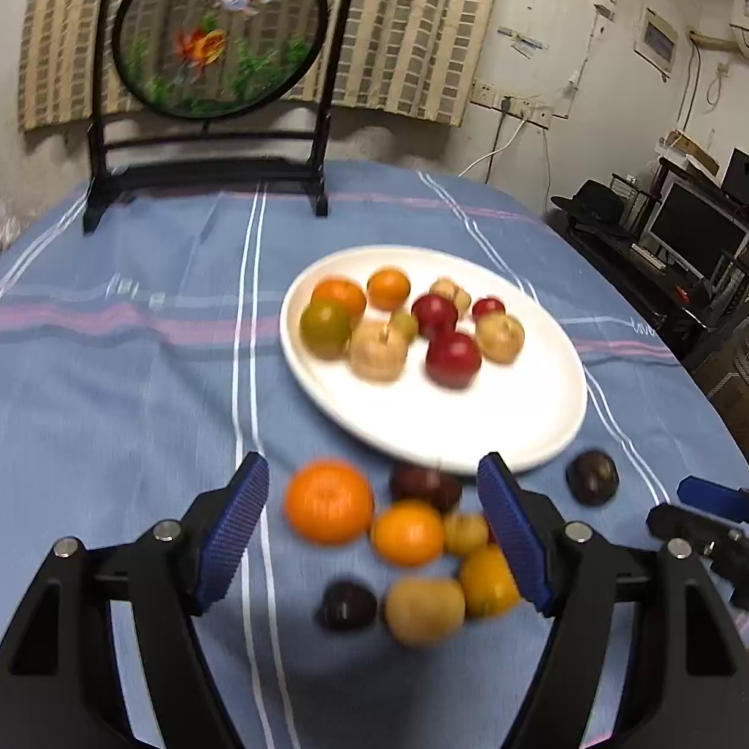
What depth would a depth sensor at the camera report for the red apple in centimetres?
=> 26
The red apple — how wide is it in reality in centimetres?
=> 4
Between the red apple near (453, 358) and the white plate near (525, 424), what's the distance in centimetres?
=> 8
